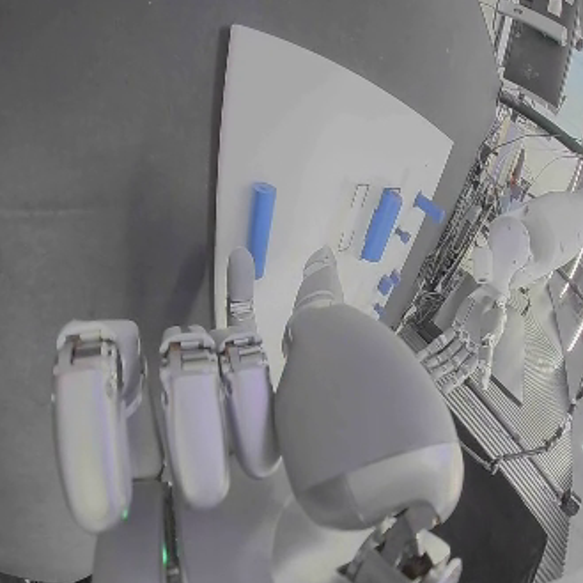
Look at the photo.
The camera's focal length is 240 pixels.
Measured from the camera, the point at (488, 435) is 76.5 centimetres away.
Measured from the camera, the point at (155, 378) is 16.6 centimetres away.
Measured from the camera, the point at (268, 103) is 11.6 centimetres away.
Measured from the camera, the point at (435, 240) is 56.6 centimetres away.
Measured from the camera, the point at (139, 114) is 8.4 centimetres away.
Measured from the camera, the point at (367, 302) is 38.0 centimetres away.
